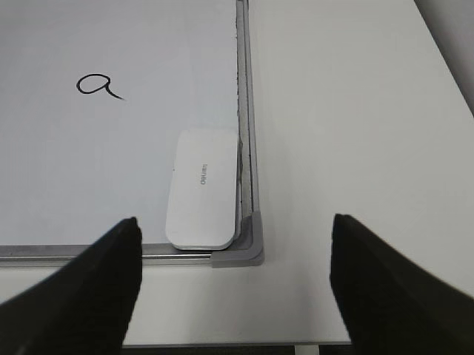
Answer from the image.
(1) Distance, please: fingertips to the eraser near <201, 188>.
Solution: Looks like 8.6 inches.
